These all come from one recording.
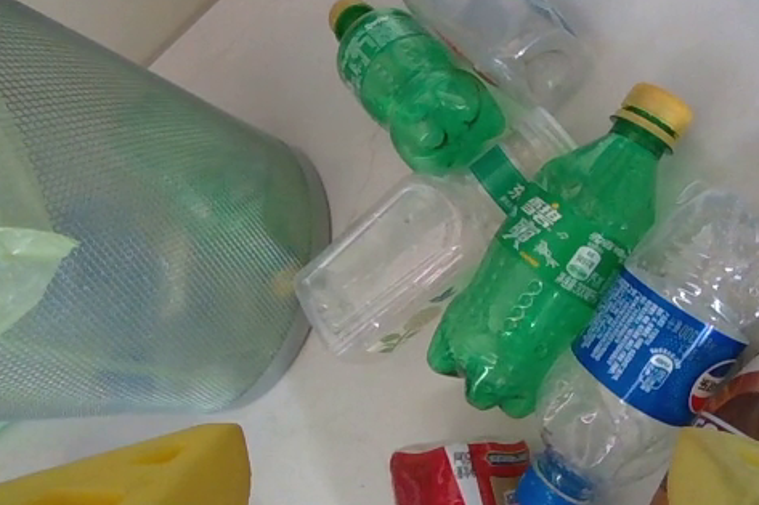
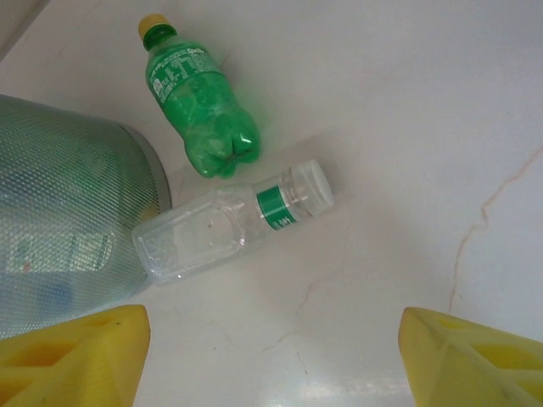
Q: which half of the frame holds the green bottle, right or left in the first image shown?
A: Right
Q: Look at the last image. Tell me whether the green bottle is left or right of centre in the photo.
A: Left
